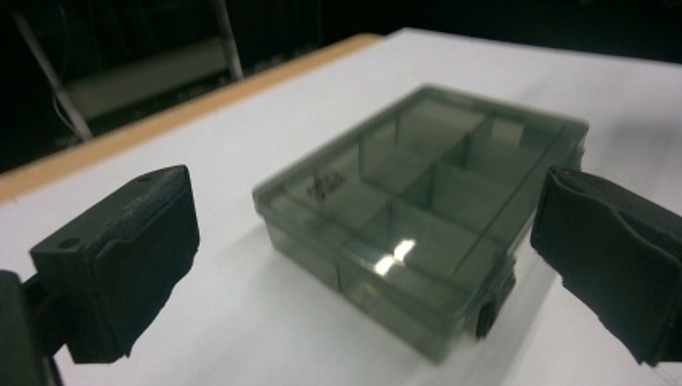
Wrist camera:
How far away from the viewer does the point at (615, 106) sit? Answer in a sentence.
The camera is 36.1 centimetres from the point at (615, 106).
Camera distance of the closed translucent grey compartment box at (427, 234)? Tell me briefly.
Close to 17.4 centimetres.
Of the white table at (242, 145) and the point at (256, 66), which has the smaller depth? Answer in a sentence.
That would be the white table at (242, 145).
quick q: the point at (197, 137) under 90 centimetres from the cam?
Yes.
Which is more close to camera, the point at (328, 362) or the point at (55, 49)? Tell me briefly.
the point at (328, 362)
quick q: the point at (333, 142) under 50 centimetres from the cam?
Yes.
Is the point at (73, 86) in excess of 60 centimetres from the lens?
Yes.
